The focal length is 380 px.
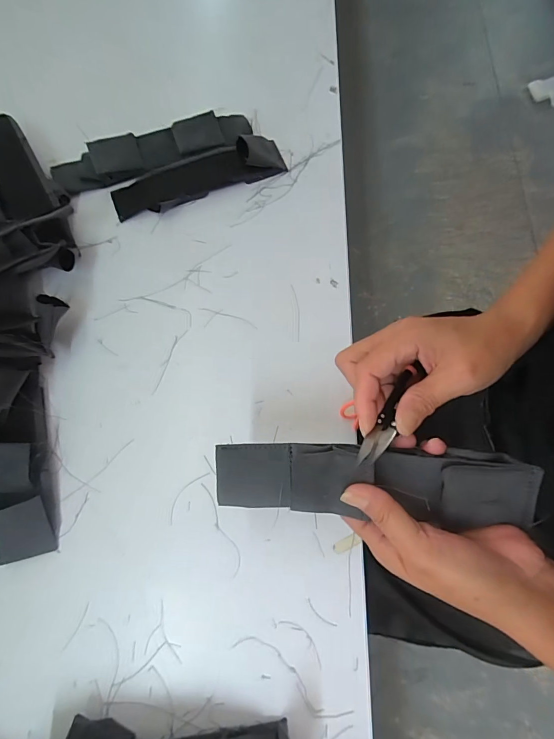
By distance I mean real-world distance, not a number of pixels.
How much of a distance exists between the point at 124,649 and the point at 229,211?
427mm

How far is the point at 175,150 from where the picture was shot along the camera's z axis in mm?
435

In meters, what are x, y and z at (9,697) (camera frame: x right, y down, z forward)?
(-0.213, 0.261, 0.294)

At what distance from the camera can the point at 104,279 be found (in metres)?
0.404

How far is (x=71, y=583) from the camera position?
1.038 feet

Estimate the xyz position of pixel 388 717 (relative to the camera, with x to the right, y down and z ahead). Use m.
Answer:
(0.276, 0.863, 0.944)

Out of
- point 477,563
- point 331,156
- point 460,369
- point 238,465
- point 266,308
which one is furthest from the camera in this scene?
point 331,156

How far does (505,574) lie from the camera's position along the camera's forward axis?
0.200 meters

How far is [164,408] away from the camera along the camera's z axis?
0.359 metres

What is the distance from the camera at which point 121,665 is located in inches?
11.76

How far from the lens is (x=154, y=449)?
351 mm

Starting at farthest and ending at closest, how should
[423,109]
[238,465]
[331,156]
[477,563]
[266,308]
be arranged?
[423,109], [331,156], [266,308], [238,465], [477,563]

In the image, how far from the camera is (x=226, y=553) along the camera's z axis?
324 mm

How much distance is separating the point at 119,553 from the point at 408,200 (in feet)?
4.550

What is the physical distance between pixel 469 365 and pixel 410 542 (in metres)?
0.108

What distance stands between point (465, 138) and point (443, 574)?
1.619 meters

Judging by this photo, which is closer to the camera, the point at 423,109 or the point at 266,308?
the point at 266,308

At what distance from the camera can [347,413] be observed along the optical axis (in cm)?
35.1

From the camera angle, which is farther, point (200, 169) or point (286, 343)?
point (200, 169)

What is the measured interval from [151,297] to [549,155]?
1.622 m

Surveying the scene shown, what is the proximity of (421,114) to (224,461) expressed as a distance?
1670 millimetres

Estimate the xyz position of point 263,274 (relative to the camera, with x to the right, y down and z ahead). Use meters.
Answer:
(-0.015, -0.103, 0.408)

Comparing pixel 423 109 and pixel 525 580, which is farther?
pixel 423 109
